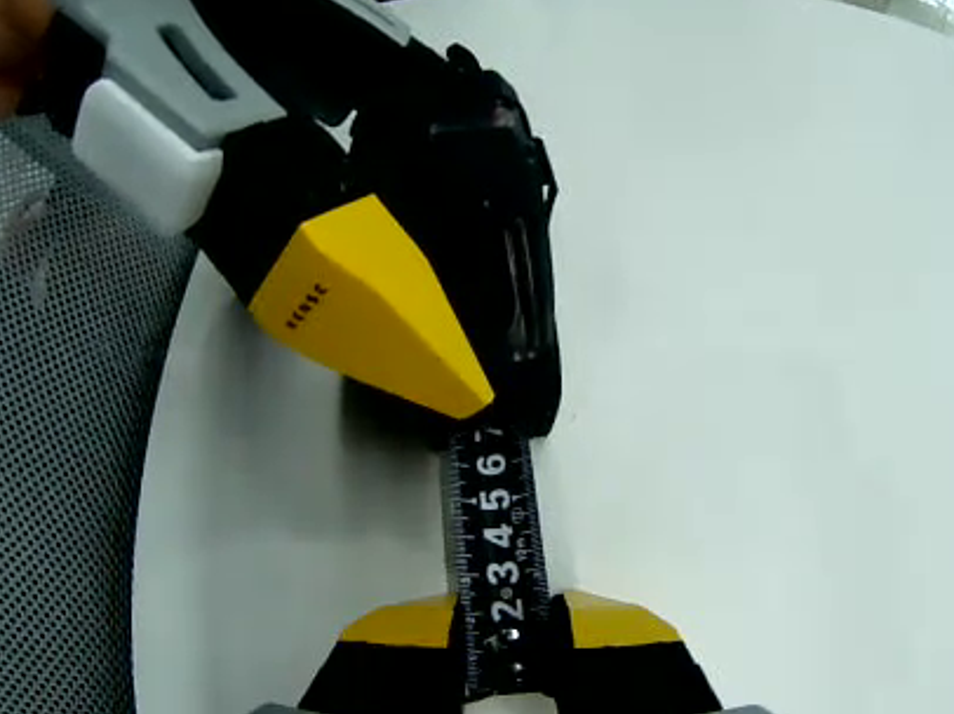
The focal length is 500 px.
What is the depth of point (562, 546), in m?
0.13
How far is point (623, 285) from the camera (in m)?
0.18
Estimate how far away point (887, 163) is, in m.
0.21
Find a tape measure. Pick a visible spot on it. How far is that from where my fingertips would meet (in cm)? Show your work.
Where the fingertips would meet: pixel (513, 591), depth ≈ 12.5 cm
Tape measure: pixel (496, 564), depth ≈ 11.6 cm
Ahead = object depth − fingertip depth = 11.6 − 12.5 = -0.9 cm
Right of the fingertips ≈ -0.5 cm
Down from the fingertips ≈ -1.2 cm
Straight-line distance = √(ahead² + right² + down²) = √((-0.9)² + (-0.5)² + (-1.2)²) = 1.6 cm
